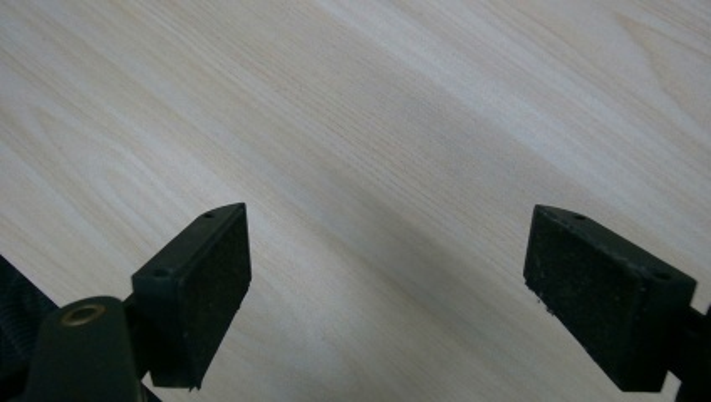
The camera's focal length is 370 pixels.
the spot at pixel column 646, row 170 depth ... 154 mm
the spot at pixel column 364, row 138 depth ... 165 mm
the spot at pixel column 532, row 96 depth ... 160 mm
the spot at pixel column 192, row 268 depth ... 68 mm
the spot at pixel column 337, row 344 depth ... 160 mm
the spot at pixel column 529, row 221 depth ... 157 mm
